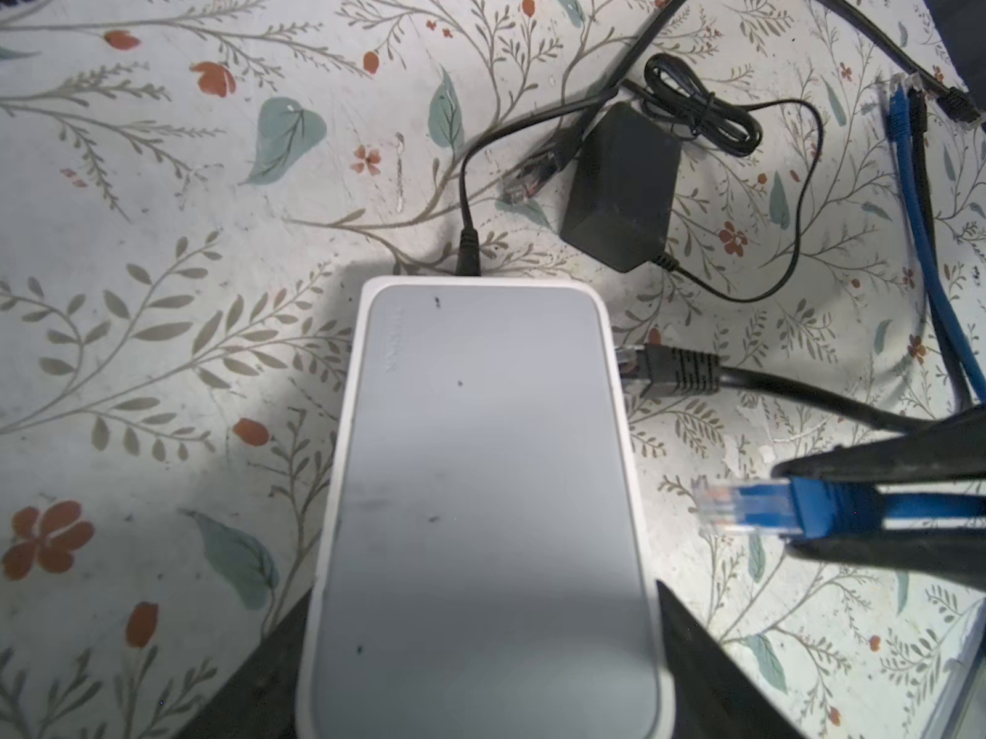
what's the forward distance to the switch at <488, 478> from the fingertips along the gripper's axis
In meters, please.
0.012 meters.

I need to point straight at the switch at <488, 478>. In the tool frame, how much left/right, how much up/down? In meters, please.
Right 0.002 meters / up 0.026 meters.

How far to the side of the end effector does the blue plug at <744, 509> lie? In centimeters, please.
Right 6.1 centimeters.

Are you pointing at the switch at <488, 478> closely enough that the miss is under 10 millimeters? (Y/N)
N.

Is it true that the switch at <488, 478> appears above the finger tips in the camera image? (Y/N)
Y.

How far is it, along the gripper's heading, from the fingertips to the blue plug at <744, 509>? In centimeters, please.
1.0 centimeters.

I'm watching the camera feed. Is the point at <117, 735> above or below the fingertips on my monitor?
Below.

